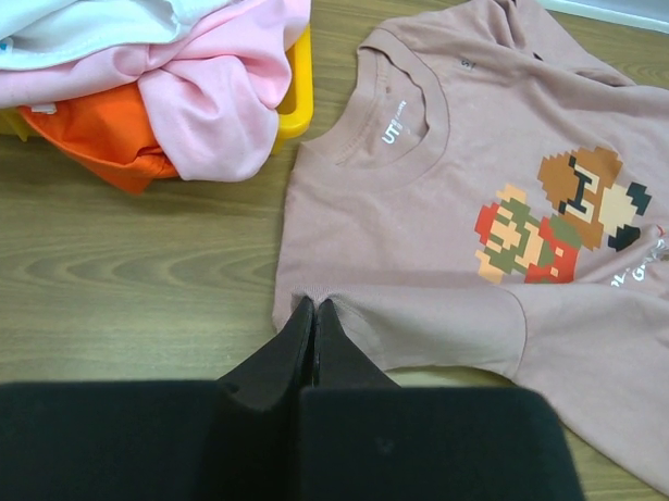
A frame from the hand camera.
Question: Distance between the mauve t-shirt at (419,251) and the spot at pixel (283,371) please
Answer: 26.8 cm.

Question: Is the spot at pixel (220,345) in excess of 58 cm from the lens? Yes or no?
Answer: No.

Question: The spot at pixel (109,155) is how far from the camera?
Answer: 24.5 cm.

Question: Is the distance from the camera to the mauve t-shirt at (419,251) smaller than the distance from the camera to the spot at pixel (283,371)? Yes or no?
Answer: No.

Question: what is distance of the spot at pixel (165,162) to the camera
Answer: 25.1 cm.

Question: How far does the camera sit from the spot at pixel (635,323)?
Answer: 35.7 cm.

Question: i need the depth for the spot at pixel (24,155)
Answer: 29.2 cm.

